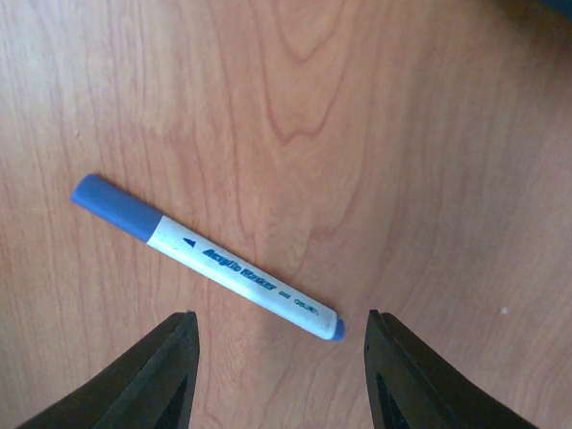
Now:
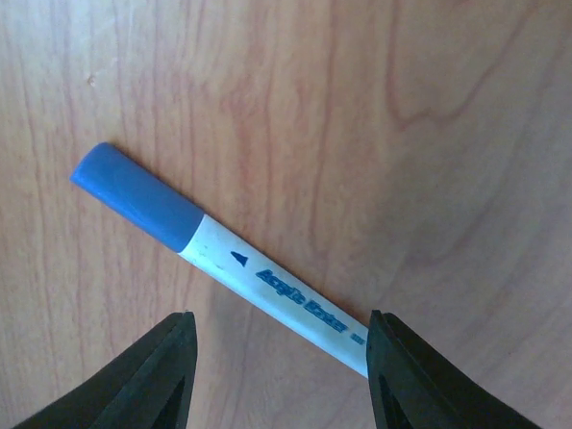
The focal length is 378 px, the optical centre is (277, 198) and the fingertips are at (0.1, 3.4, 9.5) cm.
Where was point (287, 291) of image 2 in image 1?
[226, 263]
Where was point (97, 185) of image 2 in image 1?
[88, 201]
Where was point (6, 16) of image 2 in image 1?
[22, 103]
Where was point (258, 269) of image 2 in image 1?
[204, 249]
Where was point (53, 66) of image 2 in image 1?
[53, 130]
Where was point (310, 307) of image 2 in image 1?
[246, 273]
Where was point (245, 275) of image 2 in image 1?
[194, 253]
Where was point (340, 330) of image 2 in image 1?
[269, 288]
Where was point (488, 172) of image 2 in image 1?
[351, 164]
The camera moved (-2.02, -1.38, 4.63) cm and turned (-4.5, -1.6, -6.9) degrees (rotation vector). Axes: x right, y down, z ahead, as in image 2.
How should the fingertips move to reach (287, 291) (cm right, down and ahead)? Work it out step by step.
In image 1: (226, 263)
Lens distortion: small
Without the rotation = (226, 263) rotated by (4.5, 1.6, 6.9) degrees = (232, 227)
Shift in y = 227 - 291 = -64 px
Pixels from centre = 227 - 198 = 29 px
Depth = (focal length * move down - pixels from centre * move ahead) / shift = (378 * (-1.38) - 29 * 4.63) / (-64) = (-521.64 - 134.27) / (-64) = -655.91 / (-64) = 10.2 cm
Right of the camera = (x - centre x) * depth / focal length = (287 - 277) * 10.2 / 378 = 0.3 cm
Down from the camera = (y - centre y) * depth / focal length = (291 - 198) * 10.2 / 378 = 2.5 cm
Offset = (right, down, depth) - fingertips = (0.3, 2.5, 10.2) - (0.1, 3.4, 9.5) = (0.2, -0.9, 0.7) cm
Between the fingers? maybe
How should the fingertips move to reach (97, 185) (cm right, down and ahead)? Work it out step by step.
In image 1: (88, 201)
Lens distortion: small
Without the rotation = (88, 201) rotated by (4.5, 1.6, 6.9) degrees = (103, 150)
Shift in y = 150 - 185 = -35 px
Pixels from centre = 150 - 198 = -48 px
Depth = (focal length * move down - pixels from centre * move ahead) / shift = (378 * (-1.38) - (-48) * 4.63) / (-35) = (-521.64 - (-222.24)) / (-35) = -299.4 / (-35) = 8.6 cm
Right of the camera = (x - centre x) * depth / focal length = (97 - 277) * 8.6 / 378 = -4.1 cm
Down from the camera = (y - centre y) * depth / focal length = (185 - 198) * 8.6 / 378 = -0.3 cm
Offset = (right, down, depth) - fingertips = (-4.1, -0.3, 8.6) - (0.1, 3.4, 9.5) = (-4.2, -3.7, -0.9) cm
Between the fingers? no
